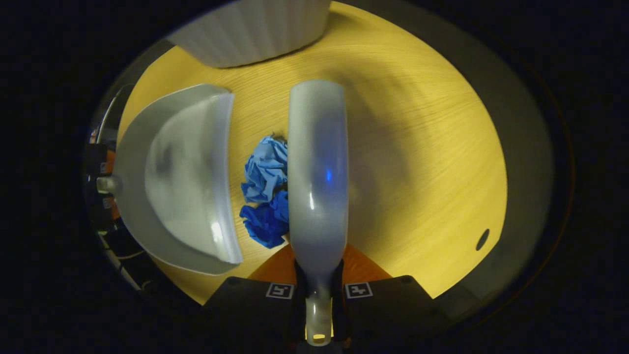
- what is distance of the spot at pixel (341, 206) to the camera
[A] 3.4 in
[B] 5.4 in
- A
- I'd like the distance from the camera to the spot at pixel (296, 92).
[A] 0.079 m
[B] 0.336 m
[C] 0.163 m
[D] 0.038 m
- A
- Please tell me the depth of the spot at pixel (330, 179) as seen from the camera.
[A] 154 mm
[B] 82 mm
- B
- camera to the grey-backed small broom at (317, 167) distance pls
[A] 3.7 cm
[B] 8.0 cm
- B
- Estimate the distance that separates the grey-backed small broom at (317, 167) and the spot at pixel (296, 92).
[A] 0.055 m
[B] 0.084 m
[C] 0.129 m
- A
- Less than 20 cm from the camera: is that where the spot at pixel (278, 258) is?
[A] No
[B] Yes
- B
